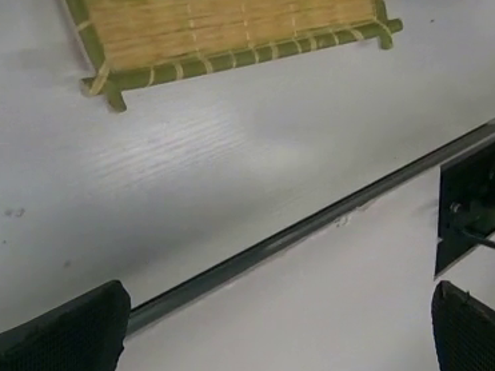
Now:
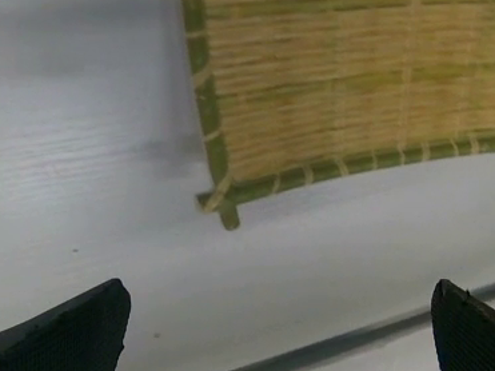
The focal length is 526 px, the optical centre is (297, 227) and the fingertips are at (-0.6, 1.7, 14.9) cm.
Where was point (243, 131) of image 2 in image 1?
[111, 25]
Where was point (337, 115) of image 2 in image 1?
[191, 16]
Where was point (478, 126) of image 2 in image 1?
[311, 25]
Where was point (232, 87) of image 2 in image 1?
out of view
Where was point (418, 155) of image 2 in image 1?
[268, 53]
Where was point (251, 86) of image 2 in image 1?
out of view
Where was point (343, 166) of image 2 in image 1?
[207, 63]
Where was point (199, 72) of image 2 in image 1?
out of view
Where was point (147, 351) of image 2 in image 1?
[61, 282]
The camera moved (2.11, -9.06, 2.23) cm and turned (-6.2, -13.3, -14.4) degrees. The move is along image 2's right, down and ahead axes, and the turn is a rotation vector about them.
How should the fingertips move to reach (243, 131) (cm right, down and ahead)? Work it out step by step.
Match in image 1: (111, 25)
Lens distortion: small
With the camera's turn undone = (111, 25) rotated by (6.2, 13.3, 14.4) degrees = (296, -59)
Shift in y = -59 - 131 = -190 px
Pixels from centre = -59 - 227 = -286 px
Depth = (focal length · move down - pixels from centre · move ahead) / shift = (526 · (-9.06) - (-286) · 2.23) / (-190) = (-4765.56 - (-637.78)) / (-190) = -4127.78 / (-190) = 21.7 cm
Right of the camera = (x - centre x) · depth / focal length = (243 - 297) · 21.7 / 526 = -2.2 cm
Down from the camera = (y - centre y) · depth / focal length = (131 - 227) · 21.7 / 526 = -4.0 cm
From the fingertips = (right, down, depth) - fingertips = (-2.2, -4.0, 21.7) - (-0.6, 1.7, 14.9) = (-1.6, -5.7, 6.8) cm
Between the fingers? no
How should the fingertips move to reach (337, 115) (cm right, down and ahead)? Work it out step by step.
Match in image 1: (191, 16)
Lens distortion: small
With the camera's turn undone = (191, 16) rotated by (6.2, 13.3, 14.4) degrees = (376, -56)
Shift in y = -56 - 115 = -171 px
Pixels from centre = -56 - 227 = -283 px
Depth = (focal length · move down - pixels from centre · move ahead) / shift = (526 · (-9.06) - (-283) · 2.23) / (-171) = (-4765.56 - (-631.09)) / (-171) = -4134.47 / (-171) = 24.2 cm
Right of the camera = (x - centre x) · depth / focal length = (337 - 297) · 24.2 / 526 = 1.8 cm
Down from the camera = (y - centre y) · depth / focal length = (115 - 227) · 24.2 / 526 = -5.2 cm
From the fingertips = (right, down, depth) - fingertips = (1.8, -5.2, 24.2) - (-0.6, 1.7, 14.9) = (2.4, -6.9, 9.3) cm
Between the fingers? no
